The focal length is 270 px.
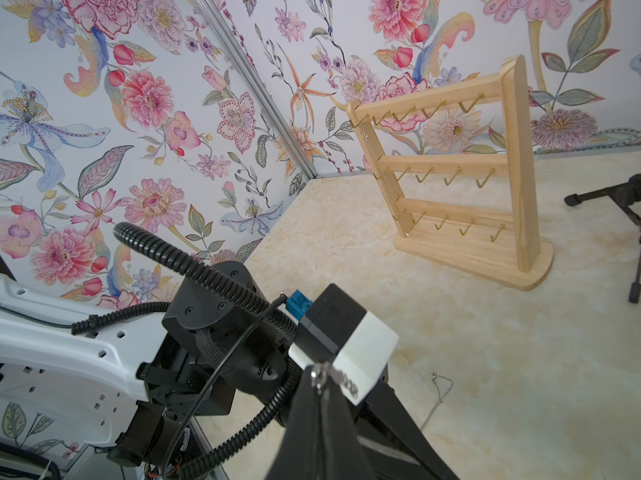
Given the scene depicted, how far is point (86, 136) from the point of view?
616 mm

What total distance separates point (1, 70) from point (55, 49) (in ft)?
0.337

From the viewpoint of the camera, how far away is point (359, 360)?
123mm

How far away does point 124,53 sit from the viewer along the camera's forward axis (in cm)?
64.2

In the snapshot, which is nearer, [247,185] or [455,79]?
[455,79]

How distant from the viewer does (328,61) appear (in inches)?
26.31

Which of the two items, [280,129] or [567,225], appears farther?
[280,129]

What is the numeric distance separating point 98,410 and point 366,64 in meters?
0.761

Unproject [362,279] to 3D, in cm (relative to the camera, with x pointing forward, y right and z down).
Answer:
(55.5, 8.6, 7.3)

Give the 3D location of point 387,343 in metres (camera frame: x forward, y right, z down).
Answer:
(0.125, 0.031, 0.044)

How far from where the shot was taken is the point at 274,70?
79.1 centimetres

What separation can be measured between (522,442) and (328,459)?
0.346 m

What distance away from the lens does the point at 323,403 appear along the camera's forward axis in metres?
0.079

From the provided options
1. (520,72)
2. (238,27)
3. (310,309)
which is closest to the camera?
(310,309)

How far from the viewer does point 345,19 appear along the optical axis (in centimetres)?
56.9

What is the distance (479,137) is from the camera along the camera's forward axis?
1.933 ft

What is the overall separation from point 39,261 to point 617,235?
3.443 feet
